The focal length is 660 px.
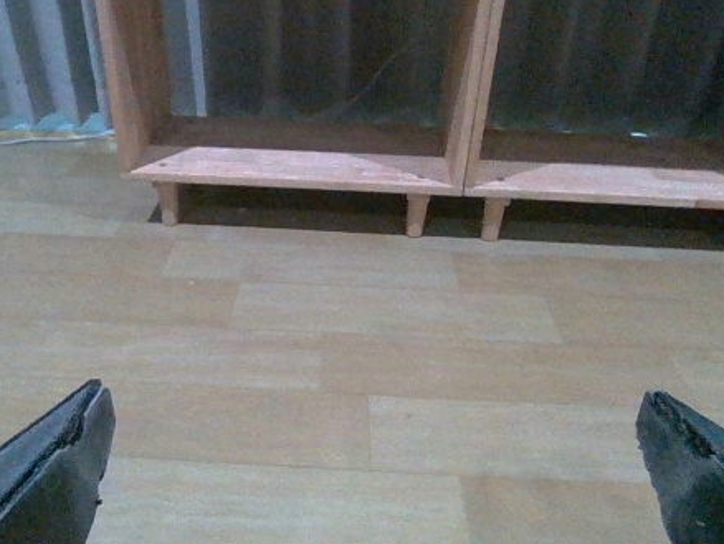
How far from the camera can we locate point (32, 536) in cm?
7.5

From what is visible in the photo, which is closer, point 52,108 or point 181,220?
point 181,220

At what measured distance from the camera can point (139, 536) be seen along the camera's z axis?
0.662m

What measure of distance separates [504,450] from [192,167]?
710 millimetres

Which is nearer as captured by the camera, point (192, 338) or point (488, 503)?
point (488, 503)

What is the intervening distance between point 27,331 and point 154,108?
0.509m

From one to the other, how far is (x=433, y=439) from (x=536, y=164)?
63.9 centimetres

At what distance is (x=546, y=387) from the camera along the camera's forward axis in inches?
35.69

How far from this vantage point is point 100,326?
3.110 feet

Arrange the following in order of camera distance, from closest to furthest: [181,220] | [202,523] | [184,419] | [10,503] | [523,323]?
[10,503], [202,523], [184,419], [523,323], [181,220]

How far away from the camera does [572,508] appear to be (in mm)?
738

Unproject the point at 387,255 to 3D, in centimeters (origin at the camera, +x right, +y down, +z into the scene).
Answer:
(4.3, -2.9, 116.6)

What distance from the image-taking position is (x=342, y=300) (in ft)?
3.435

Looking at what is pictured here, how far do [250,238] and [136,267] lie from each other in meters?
0.210

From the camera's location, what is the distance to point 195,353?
914 millimetres

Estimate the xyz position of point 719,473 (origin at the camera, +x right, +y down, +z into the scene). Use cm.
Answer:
(4.5, 2.5, 8.6)

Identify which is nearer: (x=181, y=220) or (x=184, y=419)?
(x=184, y=419)

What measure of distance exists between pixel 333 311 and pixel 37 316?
1.465ft

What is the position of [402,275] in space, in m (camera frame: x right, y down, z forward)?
(0.066, 0.006, 1.118)

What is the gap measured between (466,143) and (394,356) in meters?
0.389

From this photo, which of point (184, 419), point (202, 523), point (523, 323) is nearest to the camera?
point (202, 523)

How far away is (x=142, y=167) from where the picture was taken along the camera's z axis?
1.145 m

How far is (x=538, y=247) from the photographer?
48.17 inches
